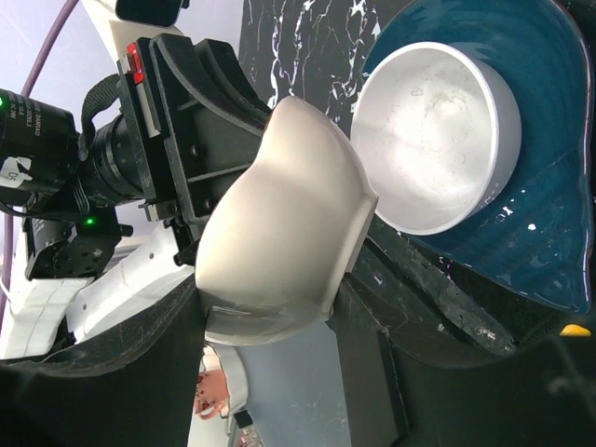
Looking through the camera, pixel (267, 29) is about 49.2 centimeters away.
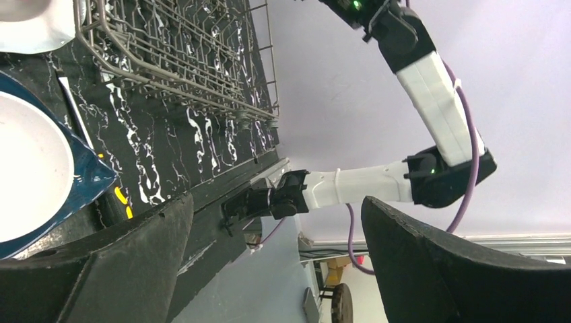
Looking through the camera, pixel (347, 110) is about 79.7 centimeters away.
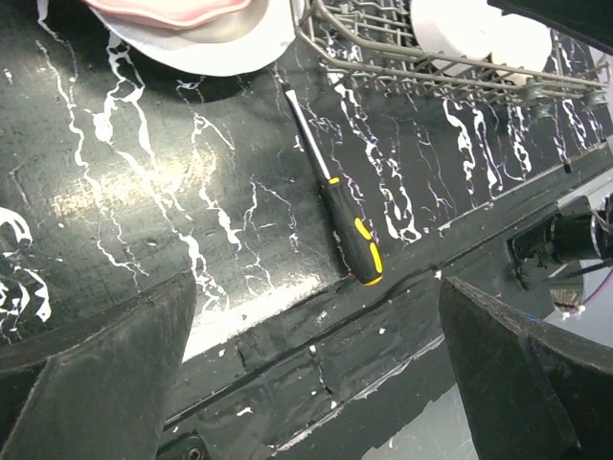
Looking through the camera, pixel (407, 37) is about 45.6 centimeters away.
